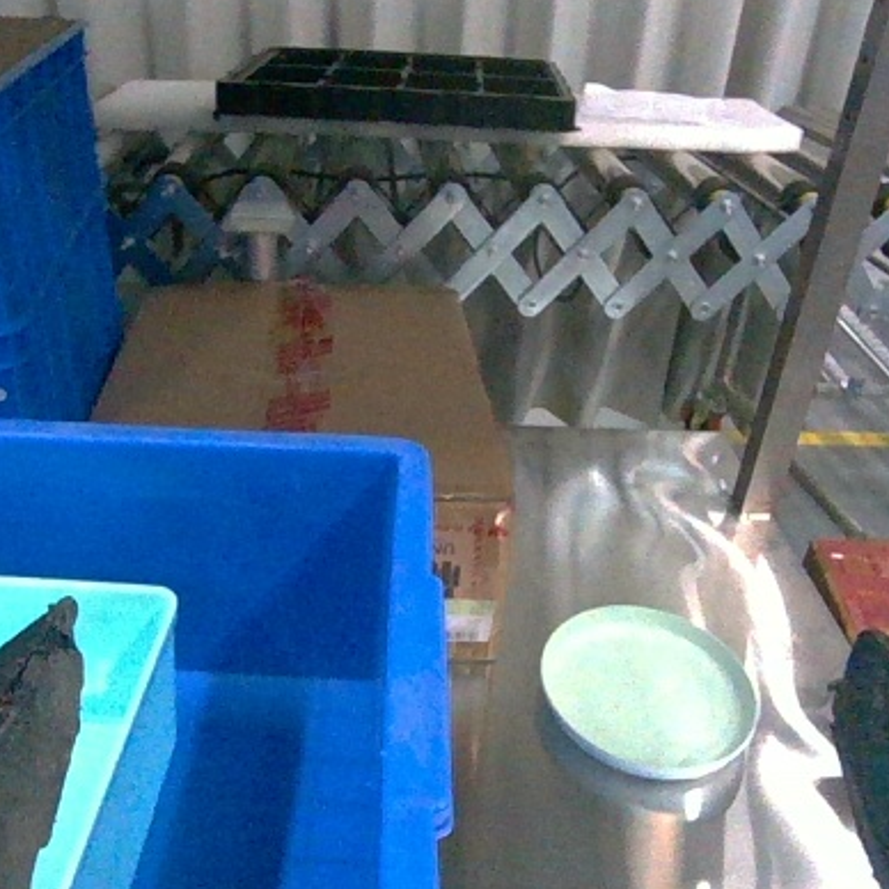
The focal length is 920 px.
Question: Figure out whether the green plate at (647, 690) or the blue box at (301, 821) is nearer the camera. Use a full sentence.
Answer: Looking at the blue box at (301, 821) and the green plate at (647, 690), what sits nearer the lens is the blue box.

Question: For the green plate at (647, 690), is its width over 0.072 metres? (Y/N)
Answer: Y

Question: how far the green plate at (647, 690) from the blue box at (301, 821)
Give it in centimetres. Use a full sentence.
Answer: A string stretched from the green plate at (647, 690) to the blue box at (301, 821) would measure 42.1 centimetres.

